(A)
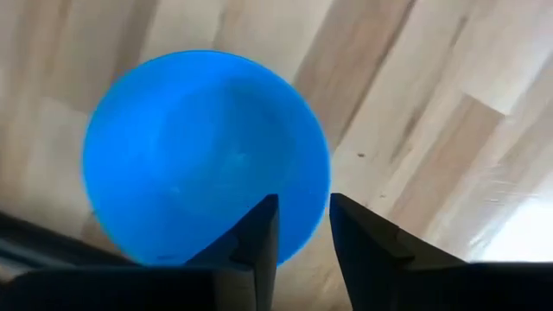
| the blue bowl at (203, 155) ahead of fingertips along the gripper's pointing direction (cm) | 8.4 |
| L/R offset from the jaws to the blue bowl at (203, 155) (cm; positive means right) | -6.4 |
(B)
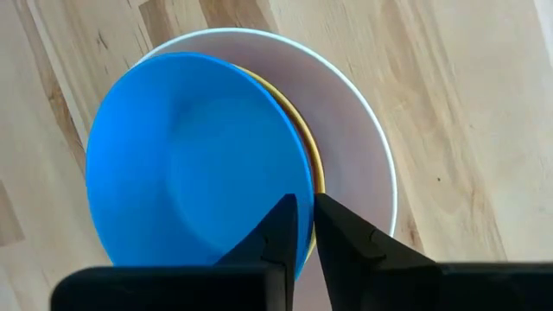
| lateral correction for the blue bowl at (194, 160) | left |
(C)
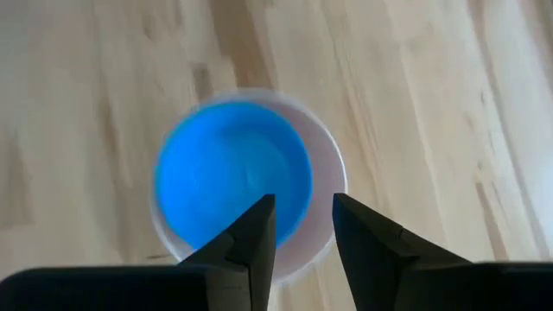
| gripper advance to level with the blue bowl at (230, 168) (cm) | 13.2 |
